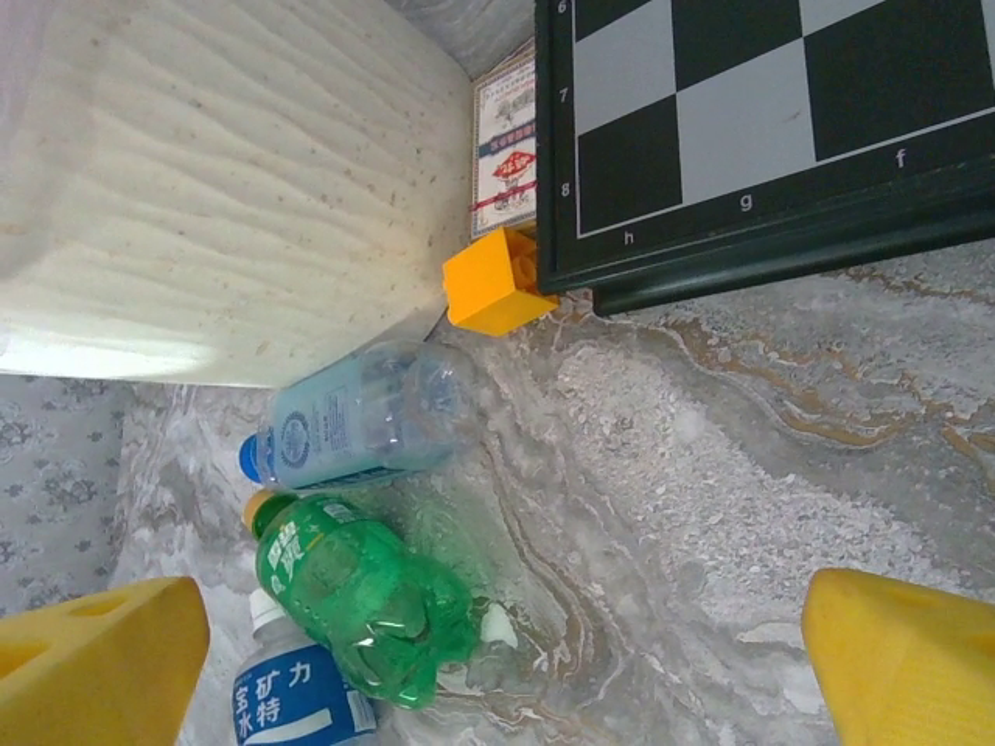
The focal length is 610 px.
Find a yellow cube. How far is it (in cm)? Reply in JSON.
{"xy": [495, 283], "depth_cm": 25.8}
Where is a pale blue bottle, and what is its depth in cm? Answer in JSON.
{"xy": [366, 411], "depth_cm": 26.4}
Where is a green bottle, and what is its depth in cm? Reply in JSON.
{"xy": [359, 597], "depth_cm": 25.6}
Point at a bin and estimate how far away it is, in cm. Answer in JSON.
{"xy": [219, 187], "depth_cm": 21.4}
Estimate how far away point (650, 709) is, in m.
0.220
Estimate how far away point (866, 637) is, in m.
0.079
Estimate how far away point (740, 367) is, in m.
0.215
